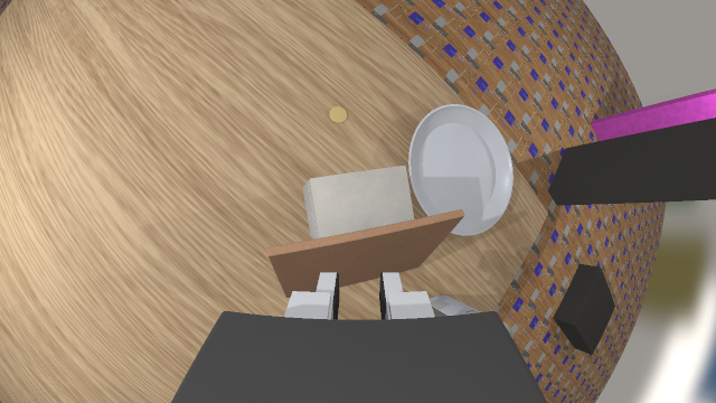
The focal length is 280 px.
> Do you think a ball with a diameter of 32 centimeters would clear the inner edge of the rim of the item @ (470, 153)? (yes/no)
no
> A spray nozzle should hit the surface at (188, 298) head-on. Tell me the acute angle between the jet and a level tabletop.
about 90°
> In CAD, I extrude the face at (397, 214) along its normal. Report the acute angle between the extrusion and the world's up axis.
about 0°
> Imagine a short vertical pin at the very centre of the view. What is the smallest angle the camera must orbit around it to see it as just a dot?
about 15°
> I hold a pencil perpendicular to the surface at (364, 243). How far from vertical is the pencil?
about 57°
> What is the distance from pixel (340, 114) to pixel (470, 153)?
about 18 centimeters
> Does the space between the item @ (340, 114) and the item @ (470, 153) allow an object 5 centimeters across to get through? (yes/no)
yes
